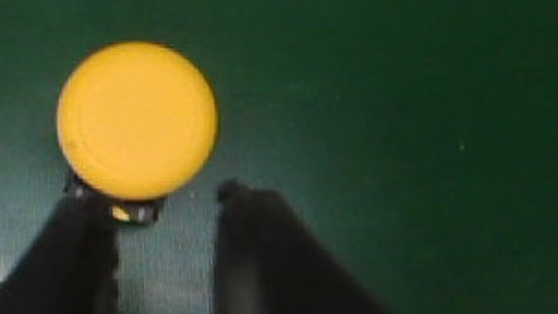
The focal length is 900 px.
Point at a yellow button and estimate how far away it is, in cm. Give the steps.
Position in the image: (135, 113)
Endpoints: (58, 121), (217, 121)
Span in the image = 217 − 58 = 159 px
True span ≈ 4.3 cm
Distance = focal length × true span / span in the image = 900 × 4.3 / 159 = 24.3 cm
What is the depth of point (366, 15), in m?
0.305
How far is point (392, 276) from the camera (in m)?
0.283
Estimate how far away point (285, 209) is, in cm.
11.3
